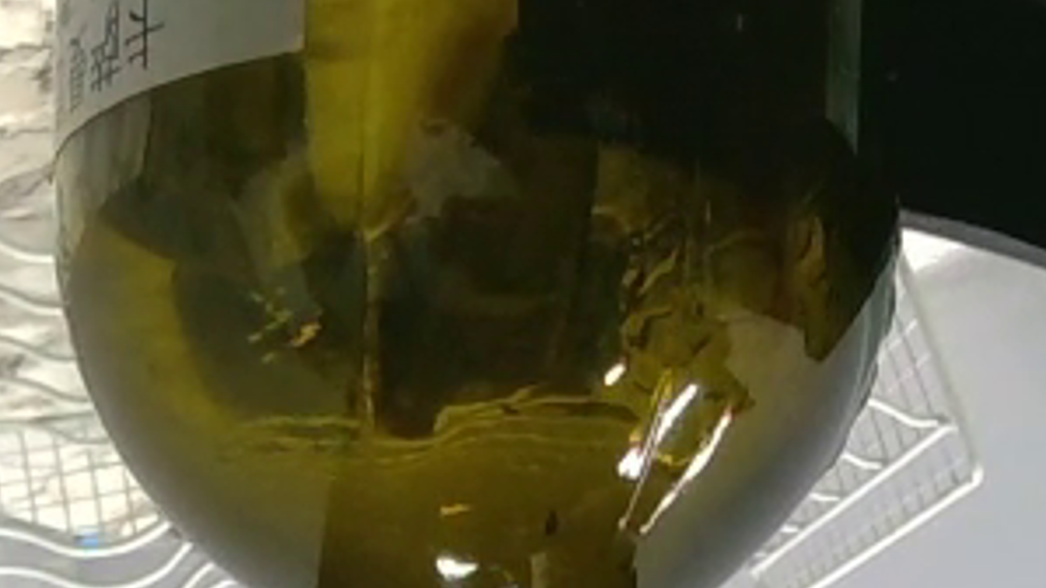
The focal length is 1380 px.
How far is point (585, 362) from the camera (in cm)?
9.9
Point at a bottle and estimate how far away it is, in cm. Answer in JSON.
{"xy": [481, 239], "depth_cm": 9.5}
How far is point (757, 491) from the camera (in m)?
0.11
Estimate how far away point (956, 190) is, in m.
0.15
